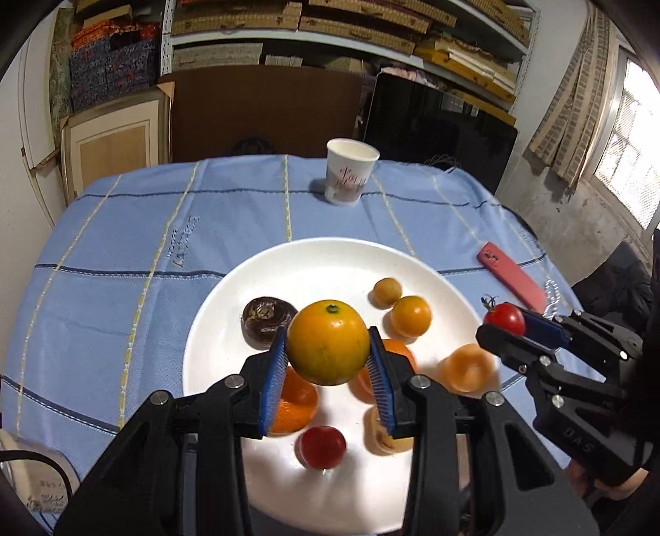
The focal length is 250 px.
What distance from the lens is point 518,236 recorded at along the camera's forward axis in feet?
1.348

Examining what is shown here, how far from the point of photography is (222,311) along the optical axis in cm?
18.7

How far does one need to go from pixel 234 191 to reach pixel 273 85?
0.822m

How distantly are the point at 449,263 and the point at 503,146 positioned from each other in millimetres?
1436

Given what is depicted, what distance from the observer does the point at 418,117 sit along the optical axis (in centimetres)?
96.9

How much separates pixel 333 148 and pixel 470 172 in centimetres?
131.3

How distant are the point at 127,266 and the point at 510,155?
193.0 cm

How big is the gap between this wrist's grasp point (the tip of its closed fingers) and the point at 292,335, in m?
0.033

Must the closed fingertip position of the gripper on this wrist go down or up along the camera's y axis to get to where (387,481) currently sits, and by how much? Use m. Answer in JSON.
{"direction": "down", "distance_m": 0.118}

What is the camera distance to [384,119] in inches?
38.26

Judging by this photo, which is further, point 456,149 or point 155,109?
point 456,149

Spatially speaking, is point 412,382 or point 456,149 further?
point 456,149

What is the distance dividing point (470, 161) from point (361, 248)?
1.356 meters

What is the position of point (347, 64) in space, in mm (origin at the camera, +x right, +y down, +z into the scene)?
(96, -946, 873)

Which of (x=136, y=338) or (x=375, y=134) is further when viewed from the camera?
(x=375, y=134)

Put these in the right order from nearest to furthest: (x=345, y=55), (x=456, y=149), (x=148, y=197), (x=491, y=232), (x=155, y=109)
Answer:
(x=148, y=197) < (x=491, y=232) < (x=155, y=109) < (x=345, y=55) < (x=456, y=149)

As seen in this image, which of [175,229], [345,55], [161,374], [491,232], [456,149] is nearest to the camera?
[161,374]

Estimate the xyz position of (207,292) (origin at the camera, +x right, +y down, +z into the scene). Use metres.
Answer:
(-0.115, 0.020, 0.226)

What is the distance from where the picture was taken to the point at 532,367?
0.095m

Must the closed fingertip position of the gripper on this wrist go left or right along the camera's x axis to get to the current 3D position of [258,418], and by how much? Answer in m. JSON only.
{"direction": "left", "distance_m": 0.020}

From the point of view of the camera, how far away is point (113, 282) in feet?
0.676

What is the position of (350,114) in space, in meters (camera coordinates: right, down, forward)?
(0.113, -0.722, 0.997)

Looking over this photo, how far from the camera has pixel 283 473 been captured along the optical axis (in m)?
0.128

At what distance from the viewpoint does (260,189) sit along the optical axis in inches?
14.15

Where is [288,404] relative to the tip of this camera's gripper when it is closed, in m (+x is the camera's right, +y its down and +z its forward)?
(-0.022, 0.043, 0.003)

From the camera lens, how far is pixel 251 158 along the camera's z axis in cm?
40.9

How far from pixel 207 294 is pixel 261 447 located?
148mm
